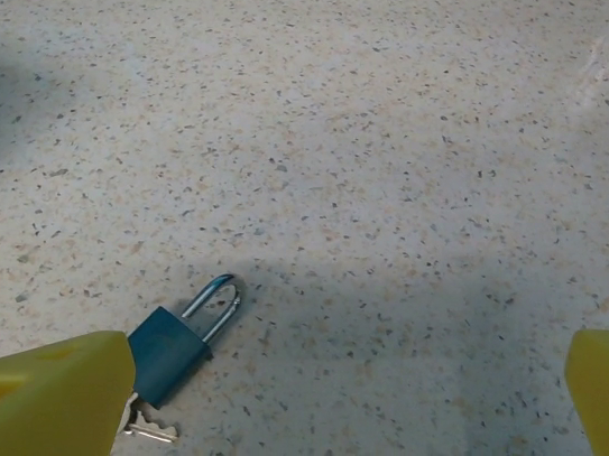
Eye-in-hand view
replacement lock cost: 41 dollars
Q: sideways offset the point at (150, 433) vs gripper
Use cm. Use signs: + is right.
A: -6
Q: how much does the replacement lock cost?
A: the replacement lock costs 41 dollars.
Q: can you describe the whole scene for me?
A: a pale surface with small brown and grey flecks fills most of the view. a blue padlock with a shiny metal shackle lies toward the lower left, with keys at its bottom end. yellow gripper fingers poke in at the lower left and lower right edges.
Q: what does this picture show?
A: a blue padlock with keys in it lies on a pale speckled surface between two yellow gripper fingers.
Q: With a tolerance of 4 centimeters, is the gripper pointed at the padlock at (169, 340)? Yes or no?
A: no
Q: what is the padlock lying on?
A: it's lying on a pale speckled surface.
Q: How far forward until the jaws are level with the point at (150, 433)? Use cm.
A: 2
